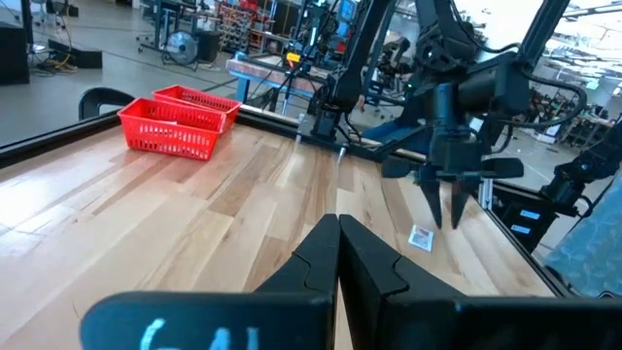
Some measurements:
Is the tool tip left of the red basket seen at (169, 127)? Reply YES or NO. NO
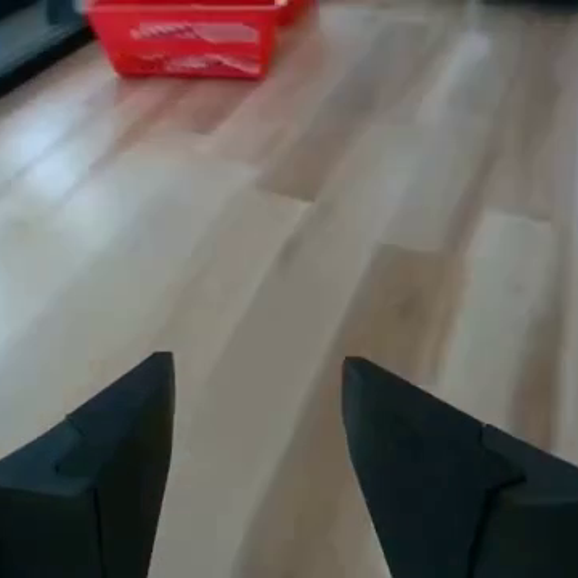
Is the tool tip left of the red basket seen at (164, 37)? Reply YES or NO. NO
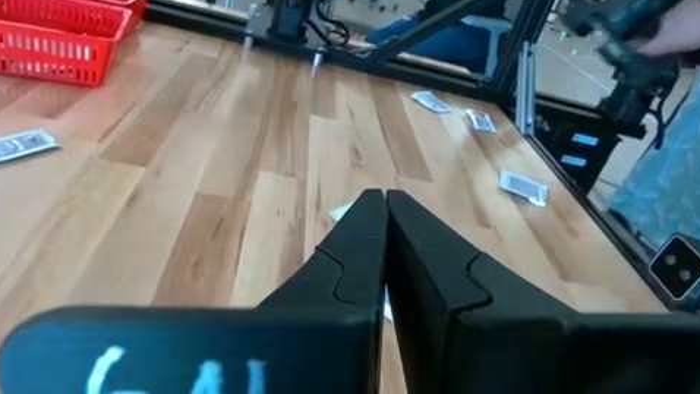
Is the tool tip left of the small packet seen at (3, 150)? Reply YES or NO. NO
